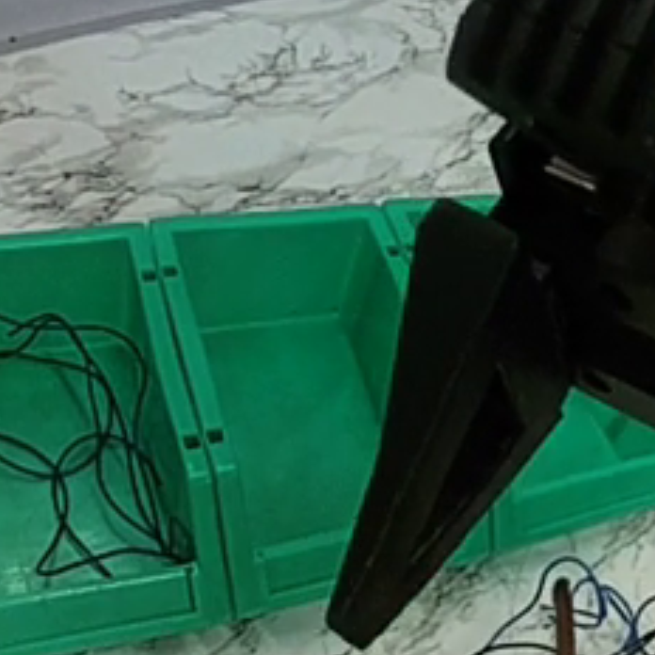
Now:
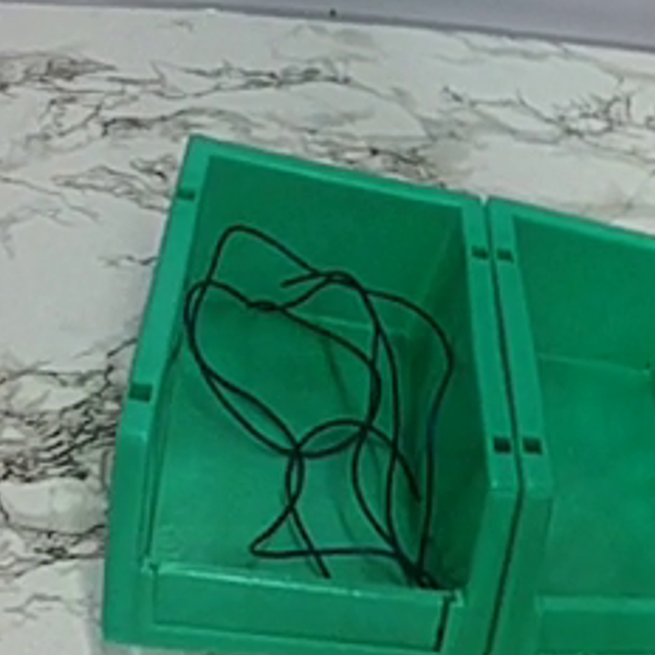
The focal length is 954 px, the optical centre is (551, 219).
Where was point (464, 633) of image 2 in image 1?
[209, 593]
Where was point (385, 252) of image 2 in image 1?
[80, 288]
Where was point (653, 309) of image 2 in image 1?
[320, 267]
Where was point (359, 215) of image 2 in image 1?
[49, 267]
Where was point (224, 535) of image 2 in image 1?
[18, 562]
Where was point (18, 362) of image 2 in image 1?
out of view
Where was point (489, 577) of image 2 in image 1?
[212, 546]
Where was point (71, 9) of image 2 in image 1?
out of view
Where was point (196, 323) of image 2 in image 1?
out of view
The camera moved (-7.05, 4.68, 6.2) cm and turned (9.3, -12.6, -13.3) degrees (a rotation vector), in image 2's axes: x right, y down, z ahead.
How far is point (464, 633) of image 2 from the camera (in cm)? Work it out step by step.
Match in image 1: (209, 593)
Lens distortion: too large to triangulate
Depth ≈ 27.8 cm
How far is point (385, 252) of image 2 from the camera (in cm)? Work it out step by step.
Match in image 1: (80, 288)
Lens distortion: too large to triangulate
Depth ≈ 38.3 cm
